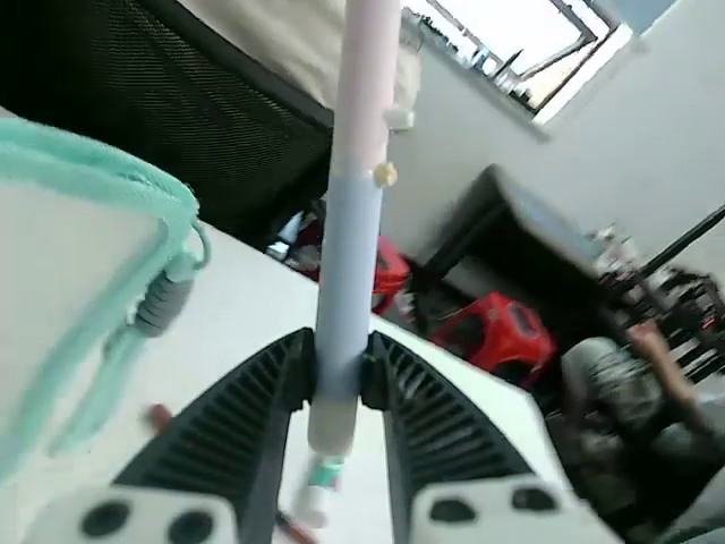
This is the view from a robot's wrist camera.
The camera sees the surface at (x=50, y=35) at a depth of 22.4 in.
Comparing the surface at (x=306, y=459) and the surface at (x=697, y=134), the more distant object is the surface at (x=697, y=134).
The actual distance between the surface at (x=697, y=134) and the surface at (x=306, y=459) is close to 96.5 in.
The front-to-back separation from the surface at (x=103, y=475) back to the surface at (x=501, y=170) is 78.9 in.
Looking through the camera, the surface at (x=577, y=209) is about 94.6 in away.
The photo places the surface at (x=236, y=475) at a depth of 3.4 in.
